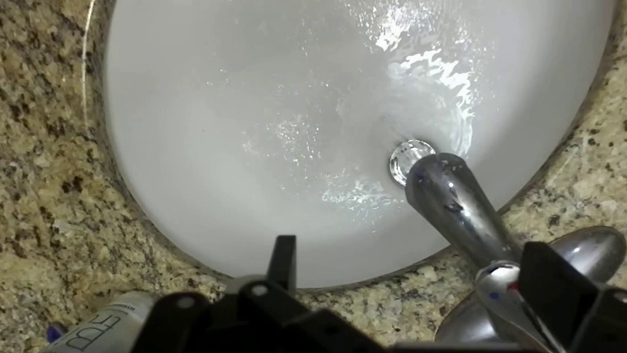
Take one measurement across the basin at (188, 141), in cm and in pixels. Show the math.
Real size ≈ 36.0 cm
Opposite edges: (111, 144), (557, 144)
Size in the image = 557 - 111 = 446 px
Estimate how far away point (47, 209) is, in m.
0.349
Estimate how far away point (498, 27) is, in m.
0.325
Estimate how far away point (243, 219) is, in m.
0.389
